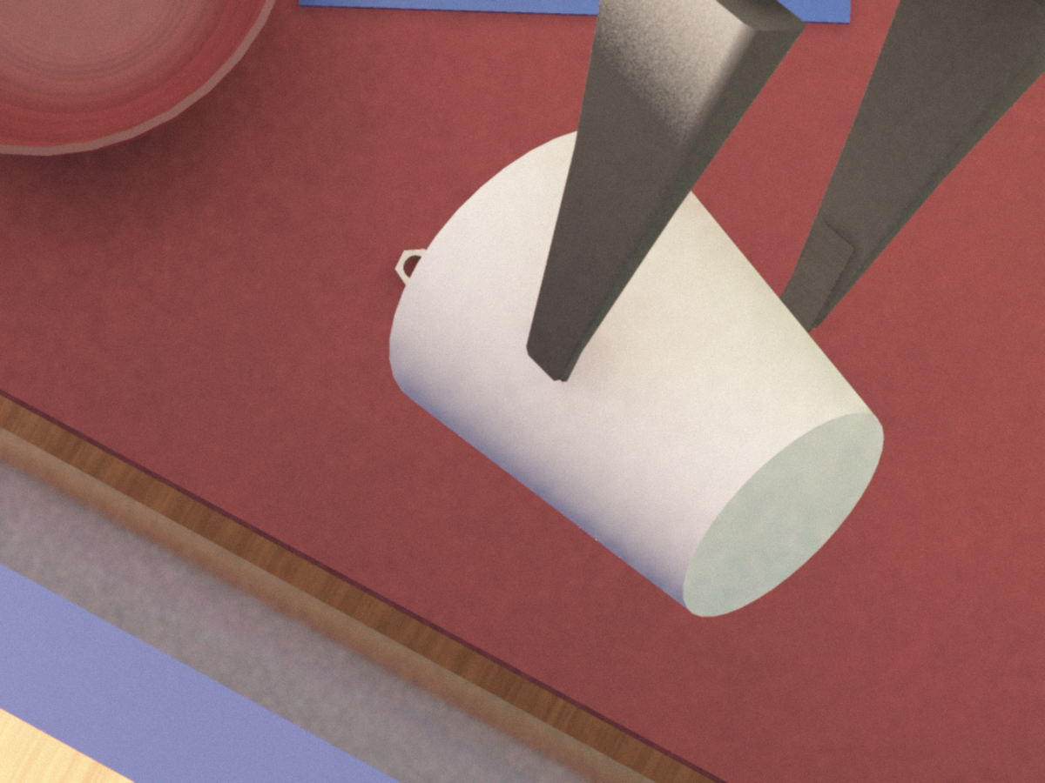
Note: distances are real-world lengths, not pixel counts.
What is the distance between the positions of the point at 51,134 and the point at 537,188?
0.302 meters

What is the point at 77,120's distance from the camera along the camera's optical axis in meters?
0.773

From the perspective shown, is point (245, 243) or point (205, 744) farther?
point (245, 243)

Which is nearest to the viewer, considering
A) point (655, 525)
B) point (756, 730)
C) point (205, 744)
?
point (205, 744)

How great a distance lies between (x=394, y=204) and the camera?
791 mm

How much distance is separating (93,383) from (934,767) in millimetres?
330

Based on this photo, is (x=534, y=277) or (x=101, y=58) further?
(x=101, y=58)

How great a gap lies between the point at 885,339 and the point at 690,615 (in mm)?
122

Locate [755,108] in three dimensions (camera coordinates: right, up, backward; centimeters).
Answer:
(8.5, 10.4, -79.5)

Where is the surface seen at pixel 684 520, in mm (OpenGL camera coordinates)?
(37, -29, -491)

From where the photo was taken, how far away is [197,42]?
784 mm

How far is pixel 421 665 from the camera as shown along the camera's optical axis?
1131mm

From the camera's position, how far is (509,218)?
0.515 m

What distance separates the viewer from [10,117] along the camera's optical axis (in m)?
0.772

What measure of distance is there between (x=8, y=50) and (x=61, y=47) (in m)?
0.019

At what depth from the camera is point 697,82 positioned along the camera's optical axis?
43.2cm

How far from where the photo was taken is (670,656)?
2.526 ft

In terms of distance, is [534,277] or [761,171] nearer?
[534,277]

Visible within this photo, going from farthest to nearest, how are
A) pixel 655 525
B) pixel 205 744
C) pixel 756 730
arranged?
pixel 756 730
pixel 655 525
pixel 205 744

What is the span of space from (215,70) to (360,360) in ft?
0.378

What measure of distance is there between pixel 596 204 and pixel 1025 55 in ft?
0.376

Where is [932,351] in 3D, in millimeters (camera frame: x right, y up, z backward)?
(148, 15, -784)

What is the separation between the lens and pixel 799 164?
79.2 centimetres
